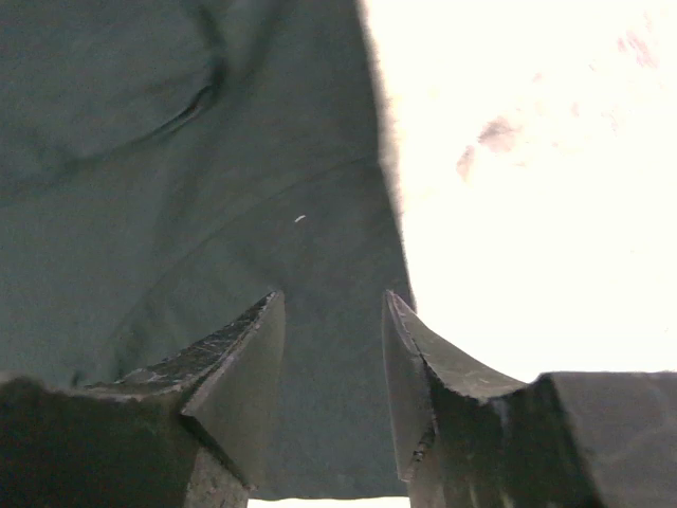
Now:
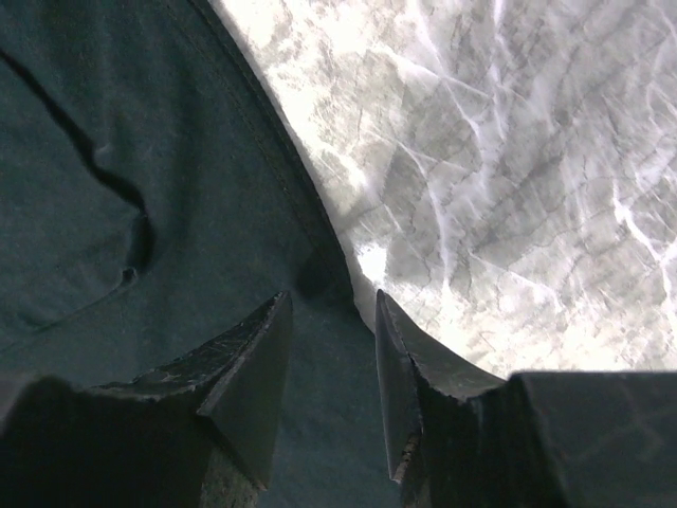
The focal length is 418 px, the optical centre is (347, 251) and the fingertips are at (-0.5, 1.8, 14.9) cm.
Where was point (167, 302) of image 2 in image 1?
[215, 144]
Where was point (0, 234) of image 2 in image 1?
[74, 56]
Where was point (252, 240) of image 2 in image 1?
[308, 97]
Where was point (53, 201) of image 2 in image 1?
[138, 30]
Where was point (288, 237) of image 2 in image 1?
[341, 99]
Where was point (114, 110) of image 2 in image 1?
out of view
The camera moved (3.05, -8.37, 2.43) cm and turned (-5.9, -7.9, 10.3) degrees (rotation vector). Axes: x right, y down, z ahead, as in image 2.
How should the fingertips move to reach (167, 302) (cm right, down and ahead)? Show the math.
In image 1: (215, 144)
Lens distortion: small
Without the rotation = (215, 144) rotated by (5.9, 7.9, -10.3) degrees = (253, 122)
Disparity in y = 122 - 302 = -180 px
Pixels from centre = 122 - 251 = -129 px
Depth = (focal length * move down - pixels from centre * move ahead) / disparity = (418 * (-8.37) - (-129) * 2.43) / (-180) = (-3498.66 - (-313.47)) / (-180) = -3185.19 / (-180) = 17.7 cm
Right of the camera = (x - centre x) * depth / focal length = (167 - 347) * 17.7 / 418 = -7.6 cm
Down from the camera = (y - centre y) * depth / focal length = (302 - 251) * 17.7 / 418 = 2.2 cm
Offset = (right, down, depth) - fingertips = (-7.6, 2.2, 17.7) - (-0.5, 1.8, 14.9) = (-7.1, 0.4, 2.8) cm
Is that point where the fingertips would close? no
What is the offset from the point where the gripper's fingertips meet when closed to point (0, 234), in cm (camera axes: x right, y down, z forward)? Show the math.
In image 1: (74, 56)
Lens distortion: small
Without the rotation = (74, 56) rotated by (5.9, 7.9, -10.3) degrees = (107, 66)
Disparity in y = 66 - 234 = -168 px
Pixels from centre = 66 - 251 = -185 px
Depth = (focal length * move down - pixels from centre * move ahead) / disparity = (418 * (-8.37) - (-185) * 2.43) / (-168) = (-3498.66 - (-449.55)) / (-168) = -3049.11 / (-168) = 18.1 cm
Right of the camera ≈ -15.2 cm
Down from the camera ≈ -0.8 cm
Offset = (right, down, depth) - fingertips = (-15.2, -0.8, 18.1) - (-0.5, 1.8, 14.9) = (-14.7, -2.6, 3.2) cm
Is that point where the fingertips would close? no
